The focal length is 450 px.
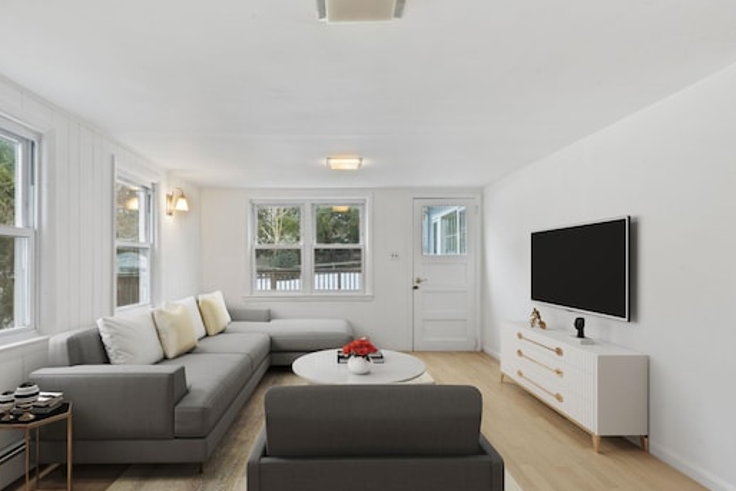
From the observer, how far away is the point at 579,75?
252cm

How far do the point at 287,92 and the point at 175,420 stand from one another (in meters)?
1.99

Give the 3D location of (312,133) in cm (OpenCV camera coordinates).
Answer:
(-44, -87, 352)

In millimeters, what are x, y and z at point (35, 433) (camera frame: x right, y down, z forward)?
(-1869, 1052, 2397)

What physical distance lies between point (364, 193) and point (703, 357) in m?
4.27

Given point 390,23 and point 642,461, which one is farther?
point 642,461

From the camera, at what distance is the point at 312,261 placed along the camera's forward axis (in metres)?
6.21

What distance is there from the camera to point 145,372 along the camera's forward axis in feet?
8.03

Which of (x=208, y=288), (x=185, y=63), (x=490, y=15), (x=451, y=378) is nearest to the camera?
(x=490, y=15)

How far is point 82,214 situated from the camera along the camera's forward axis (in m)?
3.14

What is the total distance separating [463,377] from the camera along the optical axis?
4826 millimetres

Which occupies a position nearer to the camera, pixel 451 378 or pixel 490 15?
pixel 490 15

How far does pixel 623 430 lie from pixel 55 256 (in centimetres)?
384

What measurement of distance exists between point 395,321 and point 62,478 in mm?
4253

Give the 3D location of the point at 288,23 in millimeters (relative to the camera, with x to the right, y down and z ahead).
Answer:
(-339, -932, 1908)

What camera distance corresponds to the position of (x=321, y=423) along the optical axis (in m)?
1.55

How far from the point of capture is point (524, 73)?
97.7 inches

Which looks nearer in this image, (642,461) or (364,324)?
(642,461)

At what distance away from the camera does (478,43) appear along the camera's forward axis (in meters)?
2.13

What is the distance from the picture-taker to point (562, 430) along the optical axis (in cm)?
339

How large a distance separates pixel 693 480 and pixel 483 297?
3.62m

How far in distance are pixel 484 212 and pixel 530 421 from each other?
10.6 ft

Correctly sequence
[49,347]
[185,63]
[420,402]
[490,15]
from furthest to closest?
[49,347]
[185,63]
[490,15]
[420,402]
